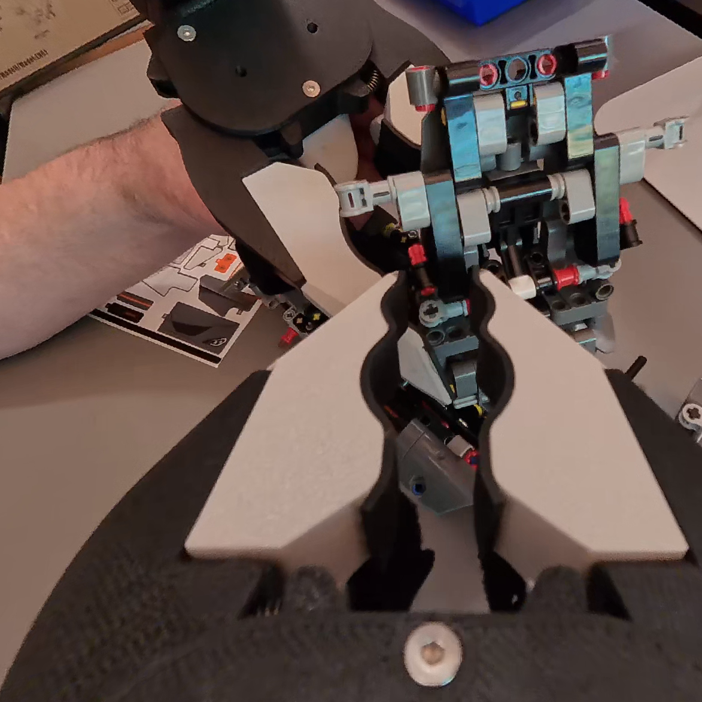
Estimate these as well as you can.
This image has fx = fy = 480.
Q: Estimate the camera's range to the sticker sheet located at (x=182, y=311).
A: It's about 35.3 centimetres away.
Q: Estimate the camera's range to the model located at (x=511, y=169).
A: It's about 13.2 centimetres away.
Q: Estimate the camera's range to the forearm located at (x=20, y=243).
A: It's about 30.4 centimetres away.
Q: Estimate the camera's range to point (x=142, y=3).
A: It's about 17.0 centimetres away.
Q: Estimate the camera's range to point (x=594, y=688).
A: It's about 4.5 centimetres away.
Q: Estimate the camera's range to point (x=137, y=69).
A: It's about 55.3 centimetres away.
